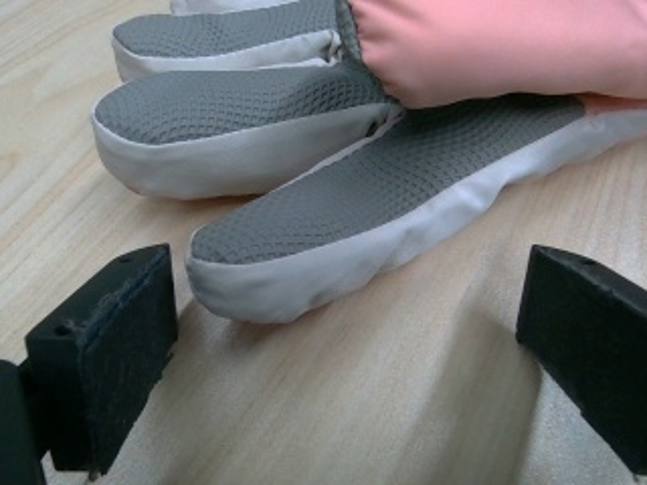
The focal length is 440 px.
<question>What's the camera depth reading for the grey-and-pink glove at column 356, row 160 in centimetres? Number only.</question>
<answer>10</answer>
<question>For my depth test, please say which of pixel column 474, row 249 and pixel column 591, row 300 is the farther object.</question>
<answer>pixel column 474, row 249</answer>
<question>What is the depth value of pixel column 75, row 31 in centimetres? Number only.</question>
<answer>15</answer>
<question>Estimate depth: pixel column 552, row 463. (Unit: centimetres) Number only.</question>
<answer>9</answer>
